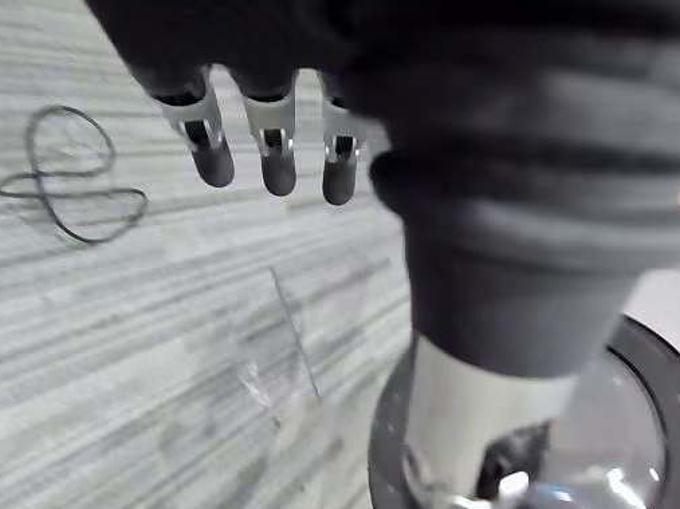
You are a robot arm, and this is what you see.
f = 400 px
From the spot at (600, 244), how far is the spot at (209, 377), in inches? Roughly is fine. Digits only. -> 27
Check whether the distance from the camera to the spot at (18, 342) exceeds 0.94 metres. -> no
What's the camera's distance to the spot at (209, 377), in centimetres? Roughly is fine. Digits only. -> 66
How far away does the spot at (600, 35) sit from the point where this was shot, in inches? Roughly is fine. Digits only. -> 2
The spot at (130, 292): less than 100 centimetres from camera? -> yes
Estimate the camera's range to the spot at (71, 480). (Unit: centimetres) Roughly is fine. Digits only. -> 50
